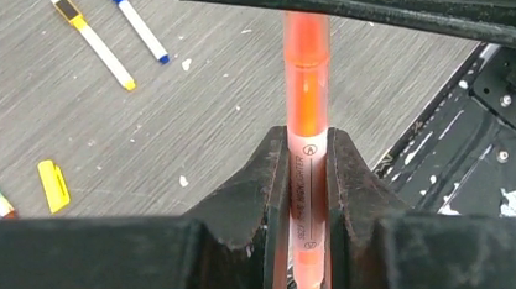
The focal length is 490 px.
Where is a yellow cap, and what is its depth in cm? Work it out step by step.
Position in the image: (51, 173)
Edges: (46, 161), (61, 208)
Size in the image = sqrt((61 - 46)**2 + (208 - 161)**2) = 49 px
Actual size ~ 4.1 cm
Distance from the camera = focal length * actual size / size in the image = 490 * 4.1 / 49 = 41.0 cm
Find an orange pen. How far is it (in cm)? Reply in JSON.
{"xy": [306, 31], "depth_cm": 10.2}
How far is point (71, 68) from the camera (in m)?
0.429
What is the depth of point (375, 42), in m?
0.482
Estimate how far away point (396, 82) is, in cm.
47.2
